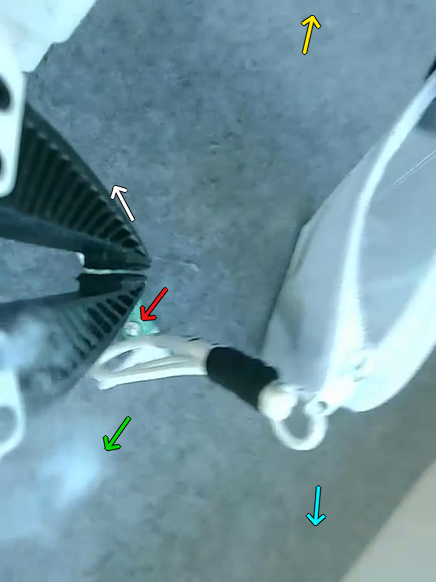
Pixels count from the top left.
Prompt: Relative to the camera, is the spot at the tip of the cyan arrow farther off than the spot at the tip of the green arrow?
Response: yes

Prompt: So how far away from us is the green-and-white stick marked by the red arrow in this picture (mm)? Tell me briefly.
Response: I'd say 255 mm.

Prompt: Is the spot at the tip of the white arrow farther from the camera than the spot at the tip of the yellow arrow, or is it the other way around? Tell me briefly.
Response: The spot at the tip of the yellow arrow is farther.

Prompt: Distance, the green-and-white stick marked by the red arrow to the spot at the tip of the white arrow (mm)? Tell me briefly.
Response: Best guess: 79 mm.

